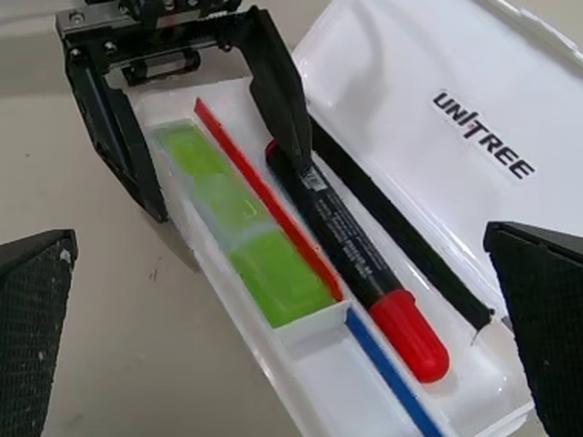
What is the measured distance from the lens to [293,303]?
0.230m

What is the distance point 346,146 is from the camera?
11.87 inches

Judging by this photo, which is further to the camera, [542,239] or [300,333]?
[300,333]

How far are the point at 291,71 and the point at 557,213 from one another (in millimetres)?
123

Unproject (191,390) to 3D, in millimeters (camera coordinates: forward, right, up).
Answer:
(218, -36, -62)

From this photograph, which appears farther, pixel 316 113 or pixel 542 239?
pixel 316 113

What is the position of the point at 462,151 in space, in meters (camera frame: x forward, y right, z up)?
(0.266, 0.072, 0.029)

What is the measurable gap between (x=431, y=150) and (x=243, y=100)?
10.1 cm

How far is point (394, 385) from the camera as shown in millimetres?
233

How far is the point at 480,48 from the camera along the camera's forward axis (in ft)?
0.840

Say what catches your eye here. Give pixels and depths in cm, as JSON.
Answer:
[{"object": "red marker", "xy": [359, 262], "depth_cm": 25.1}]

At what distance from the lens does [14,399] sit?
73 millimetres

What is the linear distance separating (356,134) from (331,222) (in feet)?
0.191

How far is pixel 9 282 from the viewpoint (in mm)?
73

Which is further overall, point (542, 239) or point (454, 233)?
point (454, 233)

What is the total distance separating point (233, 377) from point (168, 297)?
0.041 m

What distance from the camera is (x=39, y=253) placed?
0.280 feet

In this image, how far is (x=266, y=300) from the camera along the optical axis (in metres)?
0.229
